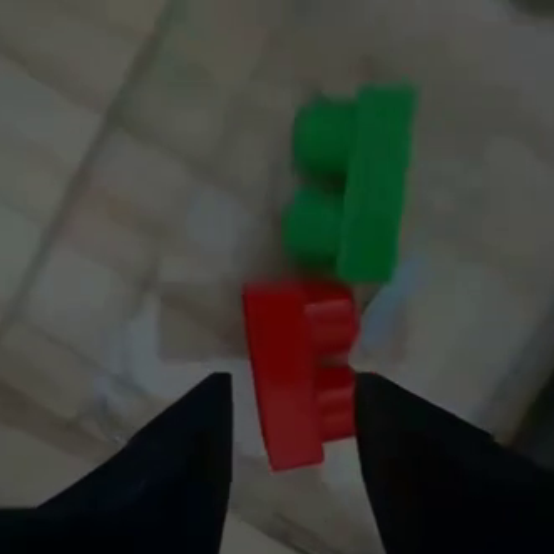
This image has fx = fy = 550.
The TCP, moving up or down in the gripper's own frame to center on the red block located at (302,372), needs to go 0.028 m down.
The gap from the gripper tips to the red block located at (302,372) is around 0.070 m.
